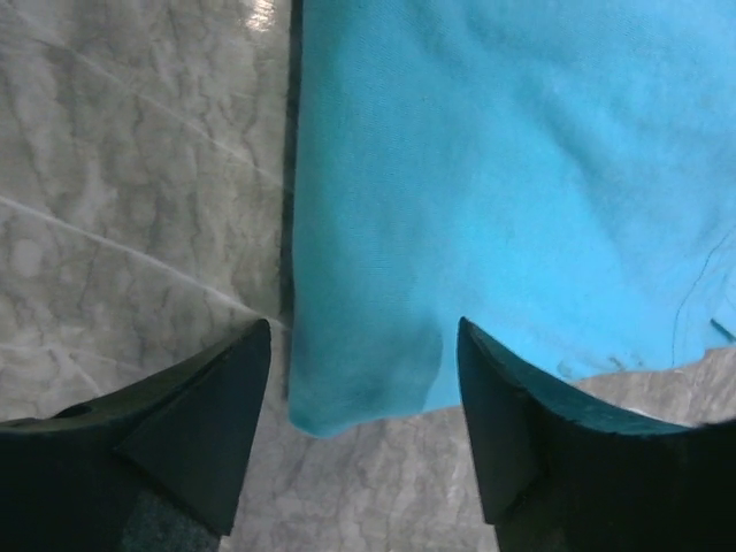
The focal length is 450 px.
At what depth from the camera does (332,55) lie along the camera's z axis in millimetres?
119

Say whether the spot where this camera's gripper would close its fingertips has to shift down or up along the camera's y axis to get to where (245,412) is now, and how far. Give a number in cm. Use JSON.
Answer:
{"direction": "down", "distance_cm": 1.9}

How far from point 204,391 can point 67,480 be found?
3.9 cm

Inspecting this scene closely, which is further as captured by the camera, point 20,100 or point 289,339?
point 289,339

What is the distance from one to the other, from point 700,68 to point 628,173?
39 mm

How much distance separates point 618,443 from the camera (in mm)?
48

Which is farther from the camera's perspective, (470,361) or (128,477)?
(470,361)

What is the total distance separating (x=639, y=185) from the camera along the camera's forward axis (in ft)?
0.551

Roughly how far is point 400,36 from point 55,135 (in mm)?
91

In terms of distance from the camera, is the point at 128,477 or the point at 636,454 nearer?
the point at 636,454

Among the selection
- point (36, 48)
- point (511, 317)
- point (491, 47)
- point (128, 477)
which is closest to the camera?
point (128, 477)

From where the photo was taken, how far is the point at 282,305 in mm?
151

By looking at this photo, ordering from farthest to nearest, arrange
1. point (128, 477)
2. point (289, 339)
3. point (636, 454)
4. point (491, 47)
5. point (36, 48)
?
1. point (289, 339)
2. point (491, 47)
3. point (36, 48)
4. point (128, 477)
5. point (636, 454)

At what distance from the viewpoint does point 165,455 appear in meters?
0.077

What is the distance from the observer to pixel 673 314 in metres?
0.212

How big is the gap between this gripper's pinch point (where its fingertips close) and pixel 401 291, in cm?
1.9

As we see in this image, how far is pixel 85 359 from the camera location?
0.132 metres

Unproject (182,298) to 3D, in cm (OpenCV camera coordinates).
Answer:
(-5.9, 0.8, 13.7)

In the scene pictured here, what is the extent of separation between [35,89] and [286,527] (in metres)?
0.176

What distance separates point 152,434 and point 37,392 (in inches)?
3.38

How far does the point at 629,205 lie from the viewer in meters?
0.172

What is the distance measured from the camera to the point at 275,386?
16.1cm

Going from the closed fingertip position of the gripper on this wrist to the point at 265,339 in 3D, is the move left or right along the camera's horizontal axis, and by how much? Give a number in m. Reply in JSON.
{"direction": "left", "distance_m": 0.030}

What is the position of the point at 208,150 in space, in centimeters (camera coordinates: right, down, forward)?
(-4.7, -3.4, 12.5)

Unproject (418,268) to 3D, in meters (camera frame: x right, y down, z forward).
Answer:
(0.014, -0.002, 0.153)

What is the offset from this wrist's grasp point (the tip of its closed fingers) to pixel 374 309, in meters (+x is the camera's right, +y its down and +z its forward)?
(0.004, -0.006, 0.001)

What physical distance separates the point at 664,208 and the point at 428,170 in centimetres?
10.3
